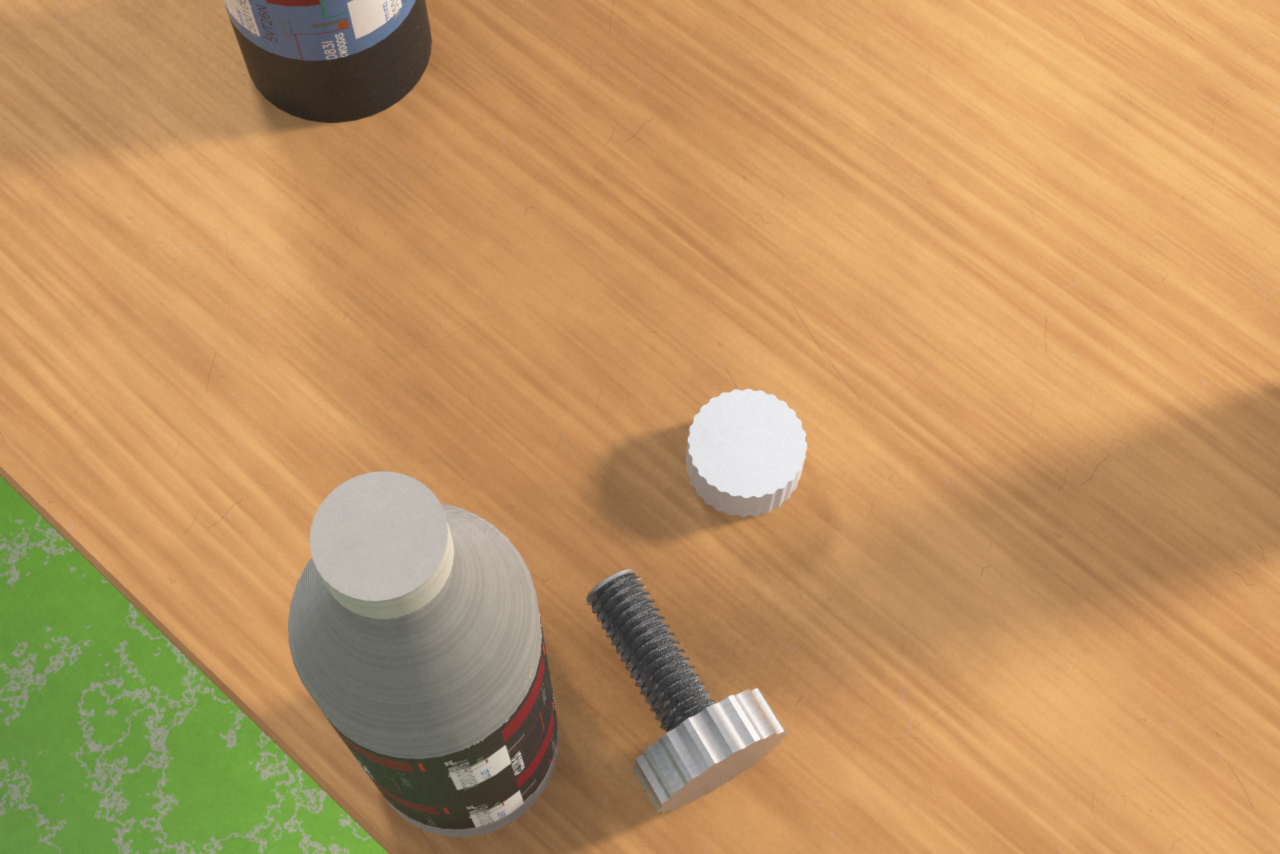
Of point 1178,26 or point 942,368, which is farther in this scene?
point 1178,26

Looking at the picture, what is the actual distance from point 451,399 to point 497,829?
15.7 cm

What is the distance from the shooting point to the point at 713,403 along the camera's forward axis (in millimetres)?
550

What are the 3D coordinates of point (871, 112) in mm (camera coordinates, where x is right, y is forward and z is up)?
(93, 625, 126)

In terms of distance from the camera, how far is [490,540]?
38.9cm

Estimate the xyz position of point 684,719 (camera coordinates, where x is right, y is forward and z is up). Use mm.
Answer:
(14, 491, -92)

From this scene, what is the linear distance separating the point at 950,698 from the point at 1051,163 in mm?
223

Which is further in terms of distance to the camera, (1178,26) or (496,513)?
(1178,26)

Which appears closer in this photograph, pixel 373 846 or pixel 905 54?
pixel 905 54

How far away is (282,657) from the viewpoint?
0.530 m

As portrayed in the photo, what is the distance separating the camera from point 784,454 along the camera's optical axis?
0.543 m

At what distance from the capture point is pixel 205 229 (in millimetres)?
600

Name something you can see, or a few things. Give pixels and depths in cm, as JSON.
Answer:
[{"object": "bolt", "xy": [680, 702], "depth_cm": 49.4}]

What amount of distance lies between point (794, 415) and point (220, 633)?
0.698 ft

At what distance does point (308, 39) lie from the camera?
57.3 centimetres

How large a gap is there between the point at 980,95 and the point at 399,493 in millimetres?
375

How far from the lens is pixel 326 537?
13.30 inches

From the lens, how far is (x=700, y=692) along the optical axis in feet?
1.634
